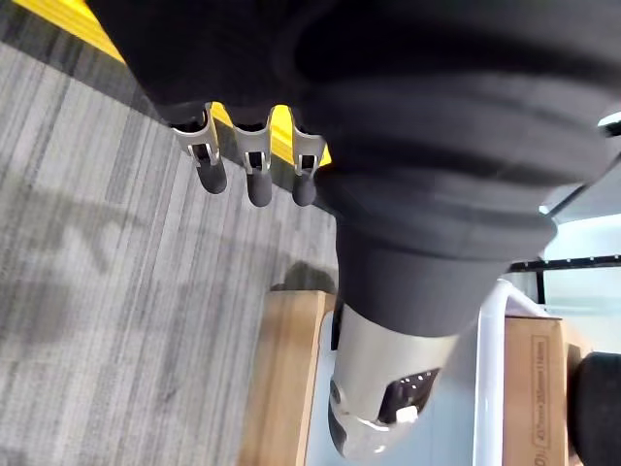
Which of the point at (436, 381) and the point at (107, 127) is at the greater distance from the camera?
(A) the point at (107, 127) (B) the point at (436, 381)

A

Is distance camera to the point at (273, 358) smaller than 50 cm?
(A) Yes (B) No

B

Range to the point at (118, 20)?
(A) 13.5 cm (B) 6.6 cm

B

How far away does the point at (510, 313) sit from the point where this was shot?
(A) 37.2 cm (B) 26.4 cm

A

